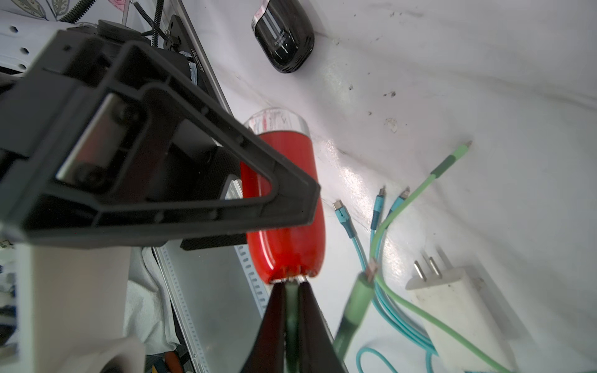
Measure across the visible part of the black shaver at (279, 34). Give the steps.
True span: about 5.5 cm
Endpoints: (260, 45), (308, 19)
Span in pixels = sqrt((308 - 260)^2 + (45 - 19)^2) = 55 px
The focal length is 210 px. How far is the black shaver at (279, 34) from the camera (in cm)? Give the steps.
Depth = focal length * true span / span in pixels = 210 * 5.5 / 55 = 21.0 cm
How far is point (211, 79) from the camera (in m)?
0.329
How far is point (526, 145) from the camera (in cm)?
13.7
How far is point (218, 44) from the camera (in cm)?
30.8
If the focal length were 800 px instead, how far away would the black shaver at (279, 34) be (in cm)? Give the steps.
Depth = focal length * true span / span in pixels = 800 * 5.5 / 55 = 80.0 cm
